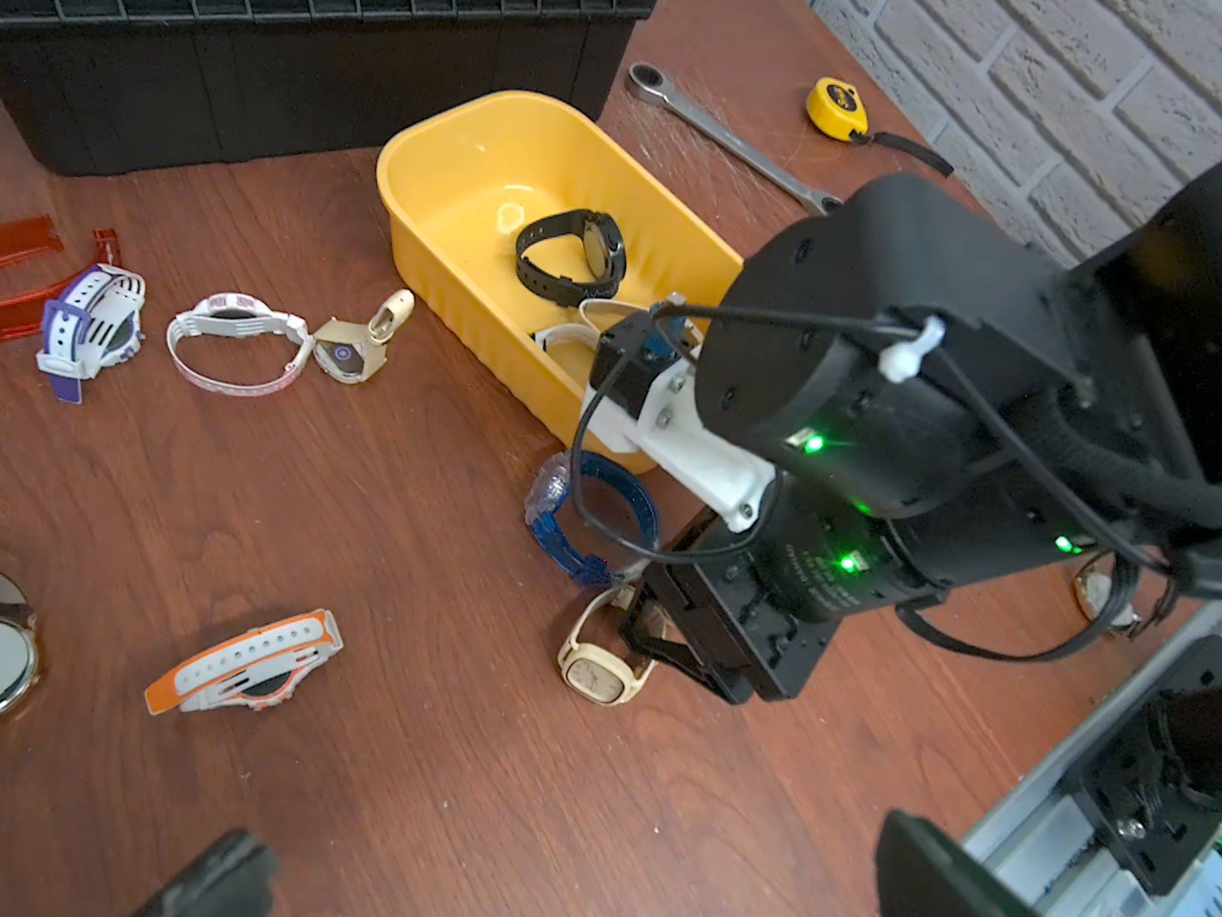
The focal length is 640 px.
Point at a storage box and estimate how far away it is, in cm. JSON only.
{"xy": [185, 26], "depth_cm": 33.8}
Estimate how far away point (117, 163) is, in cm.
38.8
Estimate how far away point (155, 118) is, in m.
0.377
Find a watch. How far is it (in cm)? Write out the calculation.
Pixel: (605, 253)
Edge pixels: (517, 272), (623, 246)
Span in the image = sqrt((623 - 517)**2 + (272 - 246)**2) = 109 px
True span ~ 7.2 cm
Depth = focal length * true span / span in the image = 640 * 7.2 / 109 = 42.3 cm
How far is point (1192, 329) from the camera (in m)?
0.153
